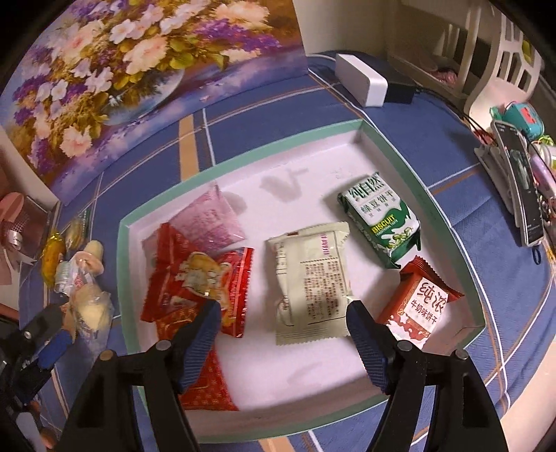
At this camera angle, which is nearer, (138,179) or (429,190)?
(429,190)

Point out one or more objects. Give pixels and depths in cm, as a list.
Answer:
- shallow green-rimmed white tray [399,163]: 16.6 cm
- cream printed snack packet [309,278]: 14.2 cm
- green biscuit pack [380,218]: 14.7 cm

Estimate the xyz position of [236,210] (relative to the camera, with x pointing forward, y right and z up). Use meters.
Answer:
(0.199, -0.043, 0.032)

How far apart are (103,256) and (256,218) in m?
0.225

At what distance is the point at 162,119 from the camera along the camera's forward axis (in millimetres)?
274

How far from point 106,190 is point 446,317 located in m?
0.484

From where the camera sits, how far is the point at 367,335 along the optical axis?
80mm

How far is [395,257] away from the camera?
0.146m

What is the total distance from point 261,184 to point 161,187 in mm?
136

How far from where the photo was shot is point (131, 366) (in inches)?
2.25

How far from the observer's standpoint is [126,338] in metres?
0.142

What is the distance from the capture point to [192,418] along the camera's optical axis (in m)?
0.135

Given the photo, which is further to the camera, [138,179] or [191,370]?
[138,179]

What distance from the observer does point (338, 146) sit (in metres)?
0.207

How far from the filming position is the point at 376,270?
0.159 metres

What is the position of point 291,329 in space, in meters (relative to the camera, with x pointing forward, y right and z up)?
(0.137, 0.007, -0.058)

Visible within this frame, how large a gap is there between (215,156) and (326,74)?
245mm

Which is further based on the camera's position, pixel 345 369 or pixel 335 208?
pixel 335 208
